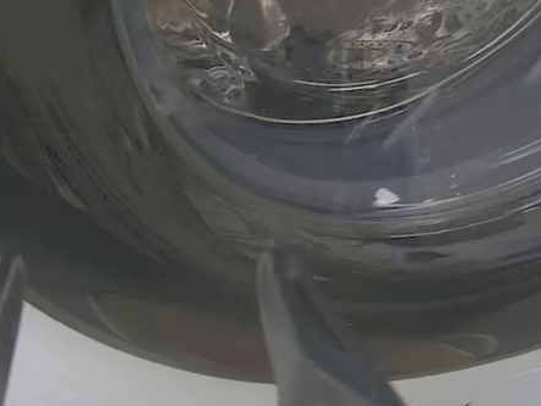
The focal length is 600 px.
Relative to the camera, the spot at <149, 377> sits at a depth of 40 cm.
The spot at <420, 306> and the spot at <149, 377> are 18 cm apart.
From the lens, the spot at <20, 177> is about 23 cm away.
Comparing the spot at <507, 259> with the spot at <120, 304>, the nearer to the camera is the spot at <120, 304>.
The spot at <252, 185> has a depth from the camera of 31 cm.
Along the camera's viewing axis, the spot at <420, 306> is 36 cm out.
